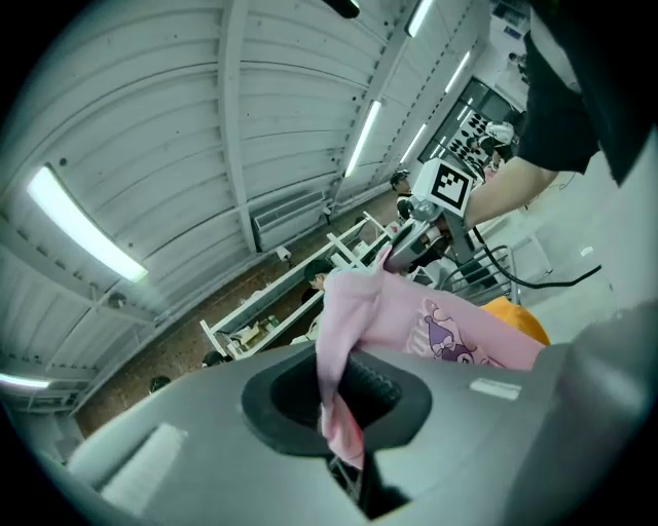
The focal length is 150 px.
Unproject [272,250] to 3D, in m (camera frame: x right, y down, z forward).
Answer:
(-0.934, -0.204, 2.530)

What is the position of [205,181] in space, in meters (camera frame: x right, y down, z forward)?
(-1.203, -0.793, 1.178)

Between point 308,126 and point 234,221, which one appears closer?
point 308,126

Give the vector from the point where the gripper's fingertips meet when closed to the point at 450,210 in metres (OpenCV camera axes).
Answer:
(0.163, -0.126, 0.068)

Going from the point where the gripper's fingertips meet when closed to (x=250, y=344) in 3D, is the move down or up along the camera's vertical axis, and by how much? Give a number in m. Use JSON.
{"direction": "down", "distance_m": 0.773}

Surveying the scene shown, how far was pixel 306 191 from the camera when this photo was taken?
2.580 meters

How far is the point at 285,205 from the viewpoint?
6.942 feet

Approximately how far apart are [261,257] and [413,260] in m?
2.517

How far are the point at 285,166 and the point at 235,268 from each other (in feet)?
5.430

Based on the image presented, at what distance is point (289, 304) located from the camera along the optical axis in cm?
226.5

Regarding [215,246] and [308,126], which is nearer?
[308,126]

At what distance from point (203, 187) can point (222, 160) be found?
329mm

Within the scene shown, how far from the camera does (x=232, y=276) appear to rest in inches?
85.75

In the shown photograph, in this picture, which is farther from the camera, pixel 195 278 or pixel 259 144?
pixel 195 278

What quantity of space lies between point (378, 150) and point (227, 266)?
13.222ft

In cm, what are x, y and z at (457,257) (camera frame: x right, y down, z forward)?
(21.6, -0.8, 21.8)

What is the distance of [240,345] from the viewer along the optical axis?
1.369 metres

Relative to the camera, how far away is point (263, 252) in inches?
97.67

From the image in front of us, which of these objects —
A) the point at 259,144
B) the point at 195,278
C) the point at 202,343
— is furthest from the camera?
the point at 195,278

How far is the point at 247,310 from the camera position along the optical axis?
1653 millimetres

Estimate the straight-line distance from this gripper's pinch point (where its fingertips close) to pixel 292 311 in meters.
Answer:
2.290

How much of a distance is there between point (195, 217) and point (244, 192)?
61.9cm

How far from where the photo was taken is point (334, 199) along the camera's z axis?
3.142 metres

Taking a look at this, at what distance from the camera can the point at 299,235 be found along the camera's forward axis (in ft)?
9.122

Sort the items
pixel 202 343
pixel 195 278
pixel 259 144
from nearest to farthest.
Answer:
pixel 259 144 → pixel 202 343 → pixel 195 278

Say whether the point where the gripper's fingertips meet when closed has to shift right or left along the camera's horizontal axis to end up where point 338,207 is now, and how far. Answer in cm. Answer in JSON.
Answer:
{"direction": "right", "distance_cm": 21.0}

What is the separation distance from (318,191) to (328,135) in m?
0.895
